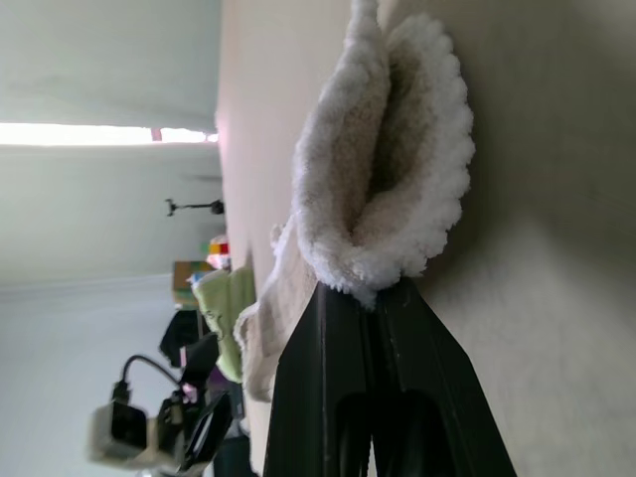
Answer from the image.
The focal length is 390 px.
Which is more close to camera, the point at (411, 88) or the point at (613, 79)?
the point at (613, 79)
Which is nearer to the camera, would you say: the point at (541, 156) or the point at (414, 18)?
the point at (541, 156)
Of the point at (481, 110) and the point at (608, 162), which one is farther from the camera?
the point at (481, 110)
